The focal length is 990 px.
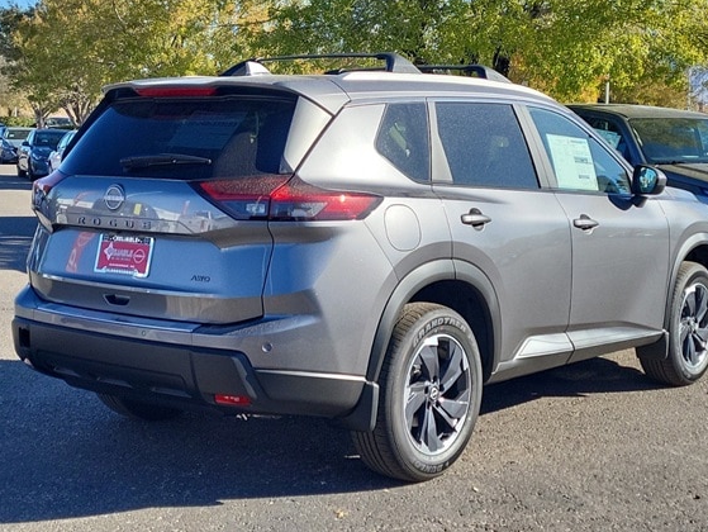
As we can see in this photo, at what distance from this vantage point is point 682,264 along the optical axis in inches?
249

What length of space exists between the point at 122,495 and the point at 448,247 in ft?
6.10

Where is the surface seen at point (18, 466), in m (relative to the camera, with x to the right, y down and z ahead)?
(-1.63, 0.97, 4.81)

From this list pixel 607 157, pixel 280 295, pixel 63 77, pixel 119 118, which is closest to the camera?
pixel 280 295

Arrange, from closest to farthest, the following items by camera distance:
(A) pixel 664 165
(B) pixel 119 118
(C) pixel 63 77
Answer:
(B) pixel 119 118
(A) pixel 664 165
(C) pixel 63 77

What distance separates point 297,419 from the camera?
5220 millimetres

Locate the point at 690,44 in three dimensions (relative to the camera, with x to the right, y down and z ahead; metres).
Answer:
(4.69, -3.08, 13.66)

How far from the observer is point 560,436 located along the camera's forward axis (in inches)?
211

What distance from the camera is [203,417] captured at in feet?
18.6

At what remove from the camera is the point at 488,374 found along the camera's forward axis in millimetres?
5014

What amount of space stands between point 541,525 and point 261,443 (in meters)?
1.66

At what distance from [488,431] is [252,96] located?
7.59 feet

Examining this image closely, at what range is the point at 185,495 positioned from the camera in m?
4.46

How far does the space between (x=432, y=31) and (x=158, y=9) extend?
19.4 metres

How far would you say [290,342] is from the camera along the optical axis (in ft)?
13.2

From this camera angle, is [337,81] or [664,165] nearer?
[337,81]

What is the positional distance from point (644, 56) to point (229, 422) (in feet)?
32.5

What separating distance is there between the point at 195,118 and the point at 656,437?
2.99 metres

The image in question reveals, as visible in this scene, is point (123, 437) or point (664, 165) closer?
point (123, 437)

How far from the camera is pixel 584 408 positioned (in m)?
5.93

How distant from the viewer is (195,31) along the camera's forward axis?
2232 cm

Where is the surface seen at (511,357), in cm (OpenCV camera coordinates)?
(81, 47, 508)

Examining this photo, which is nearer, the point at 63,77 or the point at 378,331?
the point at 378,331
